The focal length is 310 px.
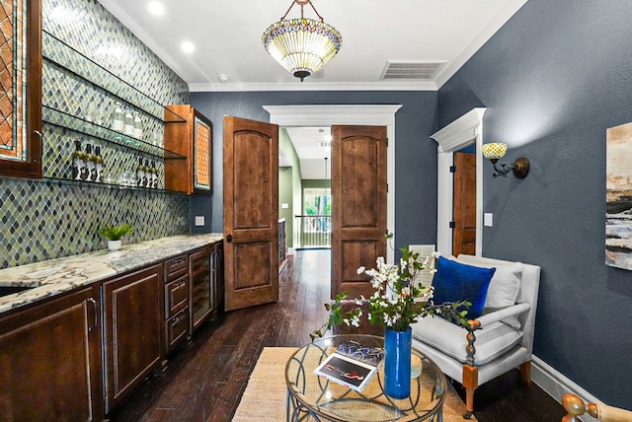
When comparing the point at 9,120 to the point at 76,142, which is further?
the point at 76,142

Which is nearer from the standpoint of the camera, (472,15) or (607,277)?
(607,277)

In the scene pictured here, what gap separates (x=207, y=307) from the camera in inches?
135

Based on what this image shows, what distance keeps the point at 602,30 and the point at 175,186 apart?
384cm

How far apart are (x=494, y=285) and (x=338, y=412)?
5.32 feet

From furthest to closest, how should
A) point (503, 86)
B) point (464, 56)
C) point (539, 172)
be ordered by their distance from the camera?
point (464, 56) > point (503, 86) > point (539, 172)

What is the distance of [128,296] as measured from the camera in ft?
6.65

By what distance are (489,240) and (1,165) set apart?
3548 millimetres

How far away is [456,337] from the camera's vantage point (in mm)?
2031

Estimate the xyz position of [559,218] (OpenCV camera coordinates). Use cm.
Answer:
(169, 5, 213)

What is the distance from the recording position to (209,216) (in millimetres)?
4336

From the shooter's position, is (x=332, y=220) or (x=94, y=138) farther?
(x=332, y=220)

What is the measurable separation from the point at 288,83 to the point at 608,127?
11.3 feet

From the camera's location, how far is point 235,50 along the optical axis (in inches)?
134

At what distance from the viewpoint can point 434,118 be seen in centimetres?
427

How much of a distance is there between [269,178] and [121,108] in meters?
1.78

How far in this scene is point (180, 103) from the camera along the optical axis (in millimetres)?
4090

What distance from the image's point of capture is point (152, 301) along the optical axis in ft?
7.57

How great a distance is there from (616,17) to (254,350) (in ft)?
11.3

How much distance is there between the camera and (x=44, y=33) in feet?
6.74

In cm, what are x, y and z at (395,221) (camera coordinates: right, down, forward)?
(111, 14, 430)

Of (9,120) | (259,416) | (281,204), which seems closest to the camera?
(9,120)

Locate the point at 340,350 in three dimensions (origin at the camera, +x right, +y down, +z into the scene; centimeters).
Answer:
(13, 78, 171)
